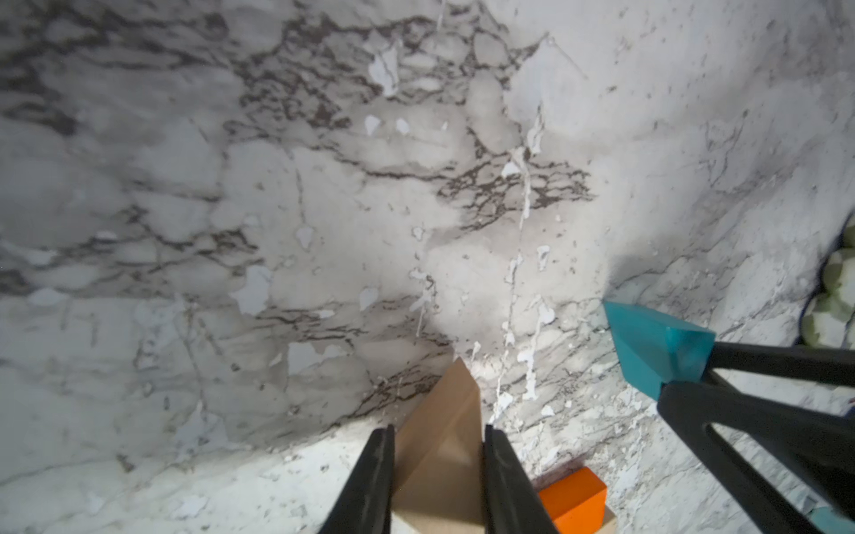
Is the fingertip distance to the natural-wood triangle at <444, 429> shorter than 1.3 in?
yes

